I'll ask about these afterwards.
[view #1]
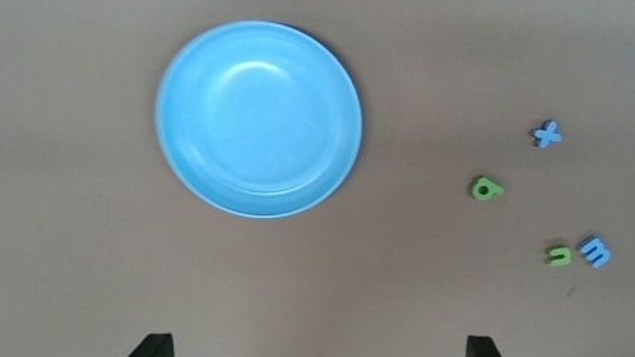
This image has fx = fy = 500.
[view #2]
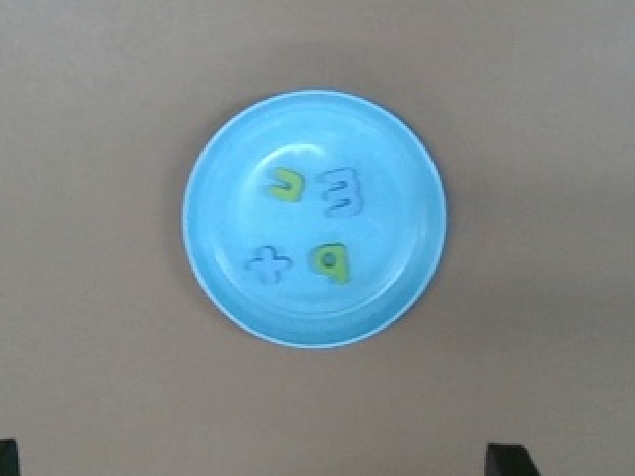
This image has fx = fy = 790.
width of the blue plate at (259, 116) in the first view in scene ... 0.201 metres
